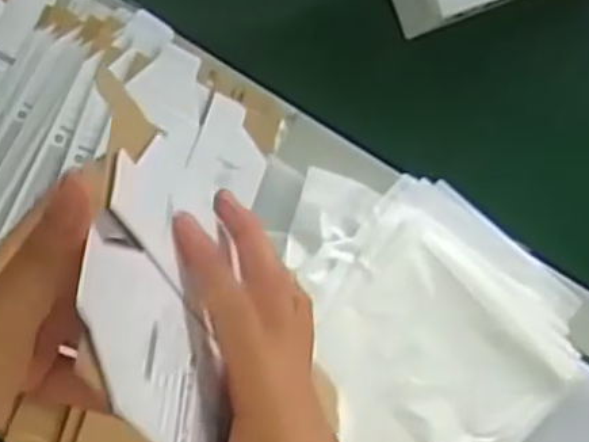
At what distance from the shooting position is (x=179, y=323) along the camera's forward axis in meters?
0.321

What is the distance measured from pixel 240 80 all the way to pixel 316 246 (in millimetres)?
127

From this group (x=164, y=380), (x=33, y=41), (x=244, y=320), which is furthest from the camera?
(x=33, y=41)

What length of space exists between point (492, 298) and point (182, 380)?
1.135 ft

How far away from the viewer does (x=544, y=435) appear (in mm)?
608

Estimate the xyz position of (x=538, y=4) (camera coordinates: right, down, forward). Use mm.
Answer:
(189, -170, 718)

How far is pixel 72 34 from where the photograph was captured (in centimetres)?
56.9

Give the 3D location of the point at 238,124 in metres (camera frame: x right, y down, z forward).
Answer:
(-0.039, -0.066, 0.585)

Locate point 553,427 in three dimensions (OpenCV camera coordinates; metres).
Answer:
(0.173, 0.141, 0.609)

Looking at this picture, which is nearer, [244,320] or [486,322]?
[244,320]

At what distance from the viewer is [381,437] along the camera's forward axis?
22.94 inches

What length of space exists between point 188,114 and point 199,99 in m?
0.014

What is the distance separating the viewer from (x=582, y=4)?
718 mm

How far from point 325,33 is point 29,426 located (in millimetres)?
389

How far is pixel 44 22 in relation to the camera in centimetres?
57.4

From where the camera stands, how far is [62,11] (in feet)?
1.900

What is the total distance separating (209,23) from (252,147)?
0.141 m

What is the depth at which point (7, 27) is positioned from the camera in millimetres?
570

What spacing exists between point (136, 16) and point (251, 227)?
246 mm

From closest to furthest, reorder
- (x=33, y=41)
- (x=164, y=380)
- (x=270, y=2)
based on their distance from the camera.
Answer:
1. (x=164, y=380)
2. (x=33, y=41)
3. (x=270, y=2)

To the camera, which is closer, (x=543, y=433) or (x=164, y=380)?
(x=164, y=380)

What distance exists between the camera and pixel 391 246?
60.7cm

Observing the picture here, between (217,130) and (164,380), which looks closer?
(164,380)
